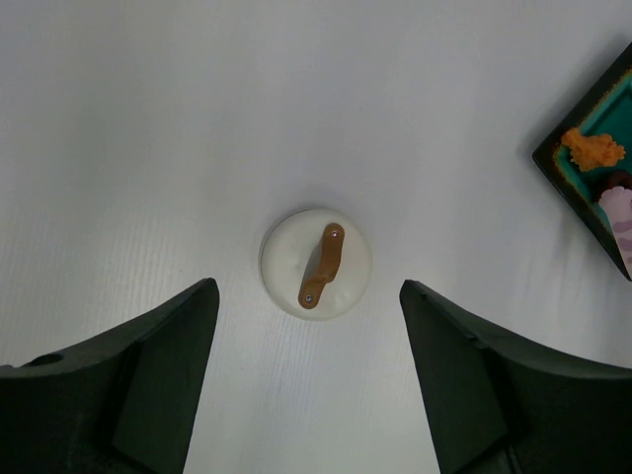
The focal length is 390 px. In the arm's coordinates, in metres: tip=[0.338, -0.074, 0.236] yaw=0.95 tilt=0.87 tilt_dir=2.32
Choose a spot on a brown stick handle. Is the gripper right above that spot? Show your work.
Brown stick handle: at (312, 288)
Going straight down, the gripper lands at: (259, 256)
Offset right in the picture ≈ 0.046 m
Offset up in the picture ≈ -0.028 m
Picture right, in the arm's axes = (cos(yaw), sin(yaw)) = (cos(0.95), sin(0.95)) = (0.582, 0.813)
Picture up, in the arm's axes = (-sin(yaw), cos(yaw)) = (-0.813, 0.582)
Move = offset right × picture right + offset up × picture up = 0.046 × (0.582, 0.813) + (-0.028) × (-0.813, 0.582) = (0.050, 0.021) m
New position = tip + move = (0.338, -0.074) + (0.050, 0.021) = (0.388, -0.053) m
Distance to move = √(0.050² + 0.021²) = 0.054 m
Lined up (within 0.02 m)? 0.054 ≥ 0.02, so no
